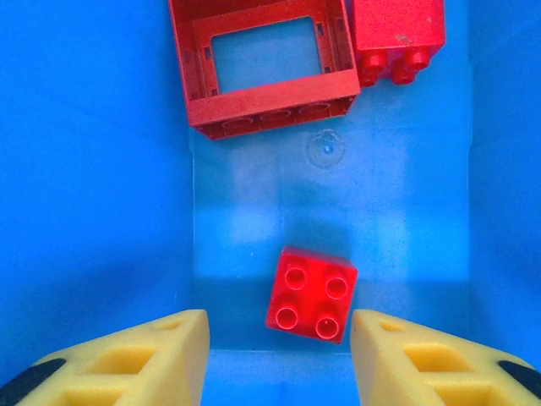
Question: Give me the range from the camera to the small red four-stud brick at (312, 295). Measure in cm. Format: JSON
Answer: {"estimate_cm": 13.2}

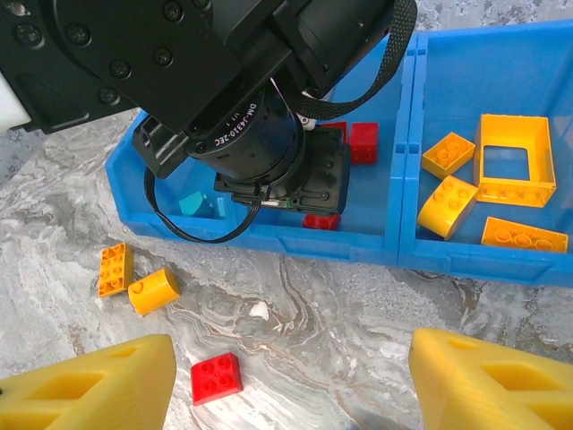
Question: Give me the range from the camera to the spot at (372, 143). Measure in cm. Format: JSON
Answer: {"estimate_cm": 40.2}

